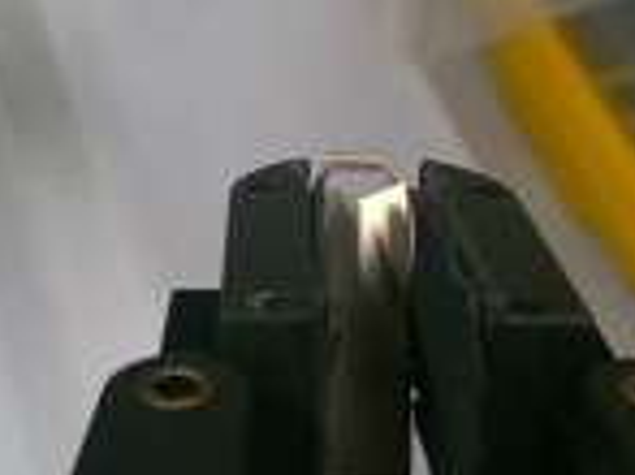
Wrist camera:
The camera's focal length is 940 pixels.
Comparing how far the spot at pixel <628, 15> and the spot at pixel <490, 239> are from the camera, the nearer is the spot at pixel <490, 239>.
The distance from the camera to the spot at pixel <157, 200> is 28.2cm.
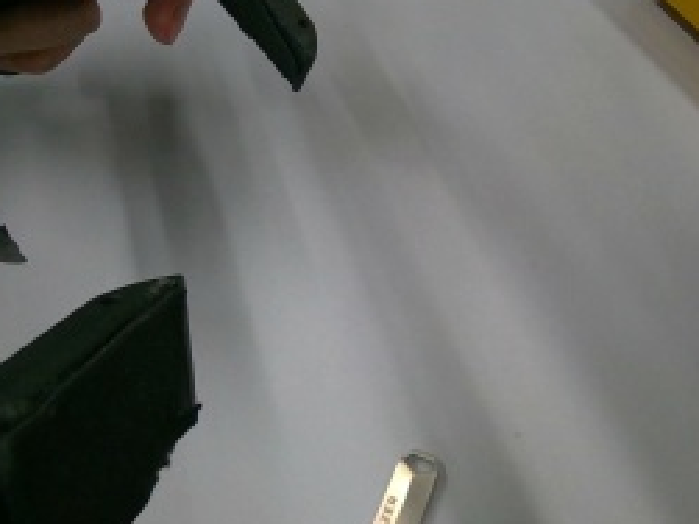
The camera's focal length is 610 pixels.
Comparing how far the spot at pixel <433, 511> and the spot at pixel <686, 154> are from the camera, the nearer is the spot at pixel <433, 511>.
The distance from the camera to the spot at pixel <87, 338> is 7.2cm.
